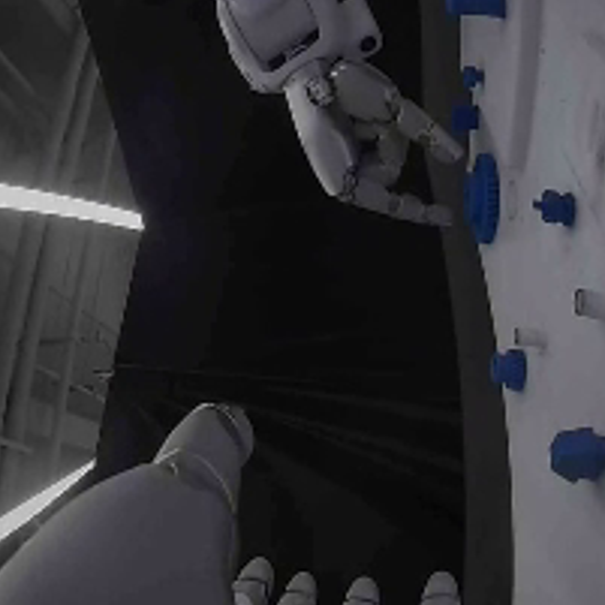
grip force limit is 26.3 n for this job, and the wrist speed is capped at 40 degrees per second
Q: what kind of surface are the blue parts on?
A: they're on a pale, whitish surface that looks like a tabletop.
Q: pixel 296,344 vs pixel 19,401, which is further away
A: Pixel 19,401.
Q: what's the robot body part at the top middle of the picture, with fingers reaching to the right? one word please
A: hand
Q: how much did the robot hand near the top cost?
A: i can't tell what it cost from a photo.
Q: hey which is further back, the gear at 486,200 or pixel 155,326
A: Pixel 155,326.
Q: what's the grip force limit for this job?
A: 26.3 n
